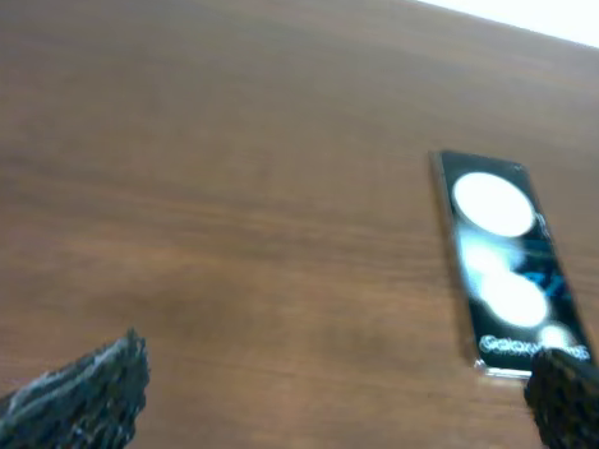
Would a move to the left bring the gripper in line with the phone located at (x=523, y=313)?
no

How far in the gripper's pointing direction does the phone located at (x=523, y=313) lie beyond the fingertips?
roughly 11.8cm

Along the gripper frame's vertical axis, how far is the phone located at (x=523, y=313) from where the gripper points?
7.9cm down

